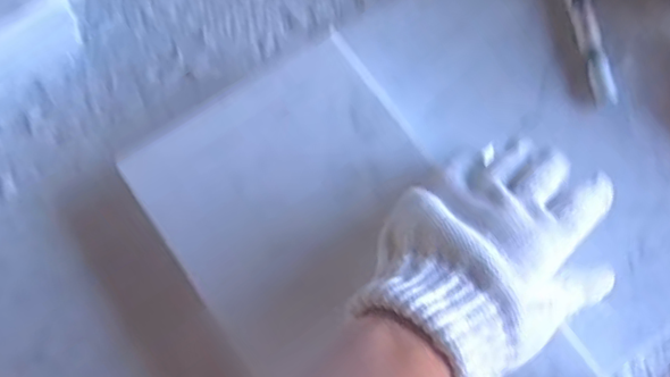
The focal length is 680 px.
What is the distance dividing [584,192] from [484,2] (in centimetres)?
20.0

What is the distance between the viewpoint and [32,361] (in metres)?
0.463

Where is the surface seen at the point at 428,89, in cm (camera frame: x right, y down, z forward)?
(6.8, -7.0, 47.7)

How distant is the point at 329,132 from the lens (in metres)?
0.418

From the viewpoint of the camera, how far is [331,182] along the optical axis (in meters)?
0.412

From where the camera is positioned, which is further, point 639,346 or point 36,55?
point 36,55

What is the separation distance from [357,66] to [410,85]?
6.6 centimetres

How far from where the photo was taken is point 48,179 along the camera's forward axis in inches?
19.85

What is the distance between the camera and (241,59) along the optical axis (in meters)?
0.514

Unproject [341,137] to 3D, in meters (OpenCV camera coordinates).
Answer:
(0.007, -0.030, 0.416)

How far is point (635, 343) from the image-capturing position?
40.3cm

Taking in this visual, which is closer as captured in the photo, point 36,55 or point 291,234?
point 291,234

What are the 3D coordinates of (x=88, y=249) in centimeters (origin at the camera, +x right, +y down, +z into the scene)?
(-15.2, 3.9, 47.7)

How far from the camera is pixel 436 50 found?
0.487 m

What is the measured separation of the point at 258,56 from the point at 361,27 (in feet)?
0.253

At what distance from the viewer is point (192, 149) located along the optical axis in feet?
1.384

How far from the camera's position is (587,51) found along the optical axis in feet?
1.482

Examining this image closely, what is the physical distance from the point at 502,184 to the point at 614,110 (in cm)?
15.1

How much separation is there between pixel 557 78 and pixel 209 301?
269mm
